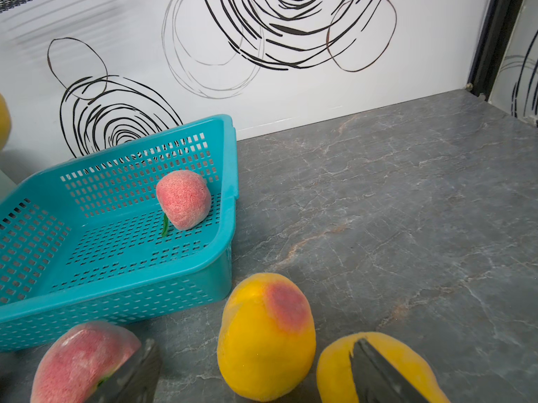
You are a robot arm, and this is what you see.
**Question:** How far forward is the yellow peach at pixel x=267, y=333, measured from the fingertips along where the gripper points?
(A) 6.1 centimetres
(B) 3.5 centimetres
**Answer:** B

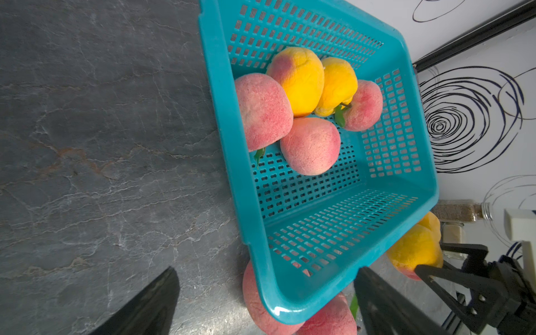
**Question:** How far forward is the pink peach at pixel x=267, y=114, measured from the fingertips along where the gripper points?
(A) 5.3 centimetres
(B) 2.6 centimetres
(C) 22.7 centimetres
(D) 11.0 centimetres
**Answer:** D

